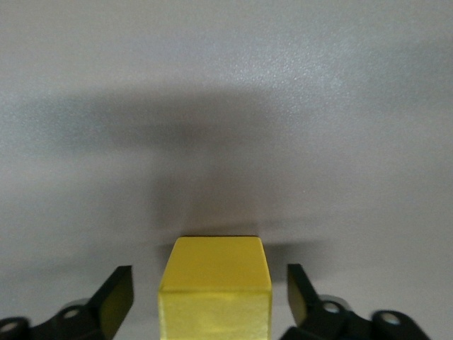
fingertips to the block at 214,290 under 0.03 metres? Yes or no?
No
